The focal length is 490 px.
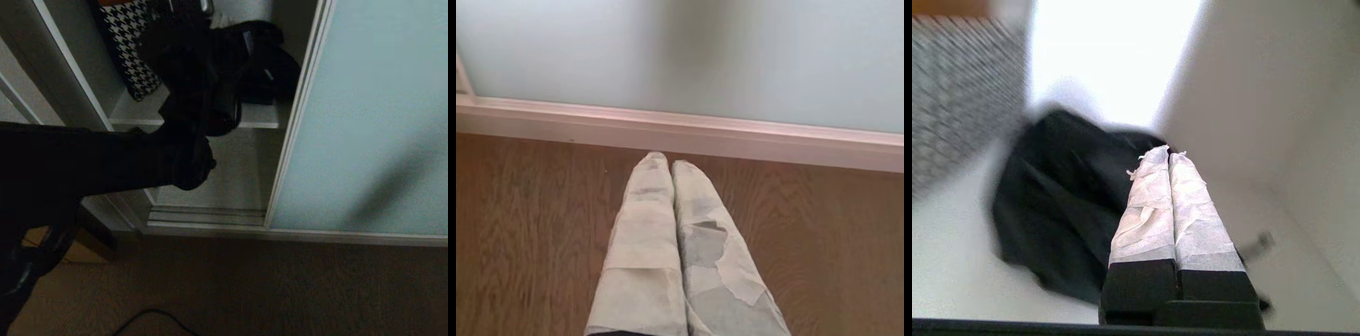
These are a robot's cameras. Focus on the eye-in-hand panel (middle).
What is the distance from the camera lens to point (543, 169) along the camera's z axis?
77.9 centimetres

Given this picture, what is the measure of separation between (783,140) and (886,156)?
17.9cm

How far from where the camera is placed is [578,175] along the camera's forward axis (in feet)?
2.57

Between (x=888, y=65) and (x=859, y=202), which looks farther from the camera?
(x=859, y=202)

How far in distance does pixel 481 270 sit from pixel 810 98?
54.2 centimetres

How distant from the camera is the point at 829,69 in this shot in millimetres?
670

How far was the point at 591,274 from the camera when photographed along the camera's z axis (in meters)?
0.70

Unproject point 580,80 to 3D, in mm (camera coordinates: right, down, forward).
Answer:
(-144, -125, 692)

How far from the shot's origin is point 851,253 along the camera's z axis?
2.598 ft

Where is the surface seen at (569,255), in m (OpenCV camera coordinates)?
(-0.169, 0.134, 0.717)

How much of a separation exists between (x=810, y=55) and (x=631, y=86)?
9.56 inches

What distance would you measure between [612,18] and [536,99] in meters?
0.21

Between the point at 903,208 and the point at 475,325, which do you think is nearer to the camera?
the point at 475,325

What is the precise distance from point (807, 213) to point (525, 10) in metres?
0.53

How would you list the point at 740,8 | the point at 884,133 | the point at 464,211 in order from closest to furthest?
the point at 740,8, the point at 464,211, the point at 884,133

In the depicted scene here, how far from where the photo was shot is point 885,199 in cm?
85.0

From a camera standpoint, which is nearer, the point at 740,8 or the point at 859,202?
the point at 740,8

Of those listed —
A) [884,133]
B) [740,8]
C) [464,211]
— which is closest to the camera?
[740,8]

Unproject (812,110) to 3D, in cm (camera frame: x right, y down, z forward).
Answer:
(19.4, -8.3, 75.2)

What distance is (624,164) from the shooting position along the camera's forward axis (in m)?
0.80

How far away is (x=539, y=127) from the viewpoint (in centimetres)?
77.3

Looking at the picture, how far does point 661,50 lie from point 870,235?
456 mm

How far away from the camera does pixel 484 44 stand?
0.63m
